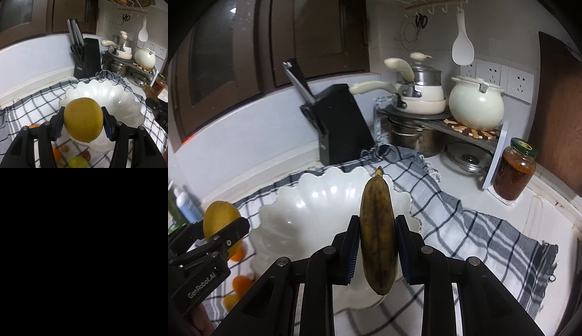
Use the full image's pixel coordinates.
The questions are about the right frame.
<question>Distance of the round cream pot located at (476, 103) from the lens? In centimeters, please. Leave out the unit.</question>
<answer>29.3</answer>
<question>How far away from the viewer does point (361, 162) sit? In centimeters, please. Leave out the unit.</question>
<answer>45.6</answer>
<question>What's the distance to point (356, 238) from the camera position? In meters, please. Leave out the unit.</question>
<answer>0.093</answer>
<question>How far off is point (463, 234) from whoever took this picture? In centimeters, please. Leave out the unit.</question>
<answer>25.7</answer>
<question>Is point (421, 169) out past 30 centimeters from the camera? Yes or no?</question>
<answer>Yes</answer>
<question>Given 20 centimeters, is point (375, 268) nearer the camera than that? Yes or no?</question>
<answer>Yes</answer>
